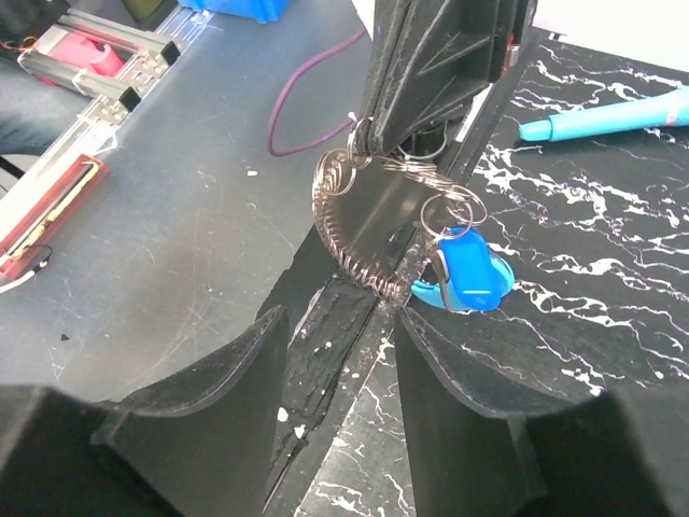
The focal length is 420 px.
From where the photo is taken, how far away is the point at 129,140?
65.5cm

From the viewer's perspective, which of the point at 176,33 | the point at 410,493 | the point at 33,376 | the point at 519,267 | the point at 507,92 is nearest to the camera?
the point at 410,493

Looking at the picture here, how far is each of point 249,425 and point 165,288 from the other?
0.493m

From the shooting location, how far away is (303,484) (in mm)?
428

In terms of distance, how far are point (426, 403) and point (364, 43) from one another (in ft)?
2.229

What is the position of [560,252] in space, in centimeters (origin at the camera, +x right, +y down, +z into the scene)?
(24.7, -1.2, 48.1)

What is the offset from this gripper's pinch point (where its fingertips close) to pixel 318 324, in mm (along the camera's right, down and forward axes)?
(-30, 52, 343)

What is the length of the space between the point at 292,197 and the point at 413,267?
386 millimetres

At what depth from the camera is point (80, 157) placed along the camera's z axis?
2.021 ft

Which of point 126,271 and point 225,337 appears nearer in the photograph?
point 225,337

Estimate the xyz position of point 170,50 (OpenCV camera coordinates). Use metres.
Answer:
(-0.294, -0.358, 0.704)

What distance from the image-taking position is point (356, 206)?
0.187m

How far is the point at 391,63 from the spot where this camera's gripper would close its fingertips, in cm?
10.8

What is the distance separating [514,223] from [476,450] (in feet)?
1.590

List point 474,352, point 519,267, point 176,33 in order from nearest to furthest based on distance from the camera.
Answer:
1. point 474,352
2. point 519,267
3. point 176,33

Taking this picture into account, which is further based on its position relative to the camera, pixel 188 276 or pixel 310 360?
pixel 188 276

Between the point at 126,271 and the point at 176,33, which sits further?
the point at 176,33

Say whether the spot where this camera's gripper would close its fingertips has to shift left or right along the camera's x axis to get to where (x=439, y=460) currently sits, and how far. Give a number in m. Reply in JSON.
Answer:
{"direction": "right", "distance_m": 0.020}

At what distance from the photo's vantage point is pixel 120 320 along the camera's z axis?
1.739ft

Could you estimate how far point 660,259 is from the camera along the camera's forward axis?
0.461m

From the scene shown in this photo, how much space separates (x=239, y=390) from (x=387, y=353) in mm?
393

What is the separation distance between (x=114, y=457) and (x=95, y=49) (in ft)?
2.994

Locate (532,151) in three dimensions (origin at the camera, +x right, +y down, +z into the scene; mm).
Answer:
(240, -143, 538)

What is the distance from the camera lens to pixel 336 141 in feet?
1.943

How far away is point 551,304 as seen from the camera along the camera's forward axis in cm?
46.0

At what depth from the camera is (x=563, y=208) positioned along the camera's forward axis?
19.74 inches

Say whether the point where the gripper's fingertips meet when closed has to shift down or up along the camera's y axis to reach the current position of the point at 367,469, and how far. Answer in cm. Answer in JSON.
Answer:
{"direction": "down", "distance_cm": 18.7}
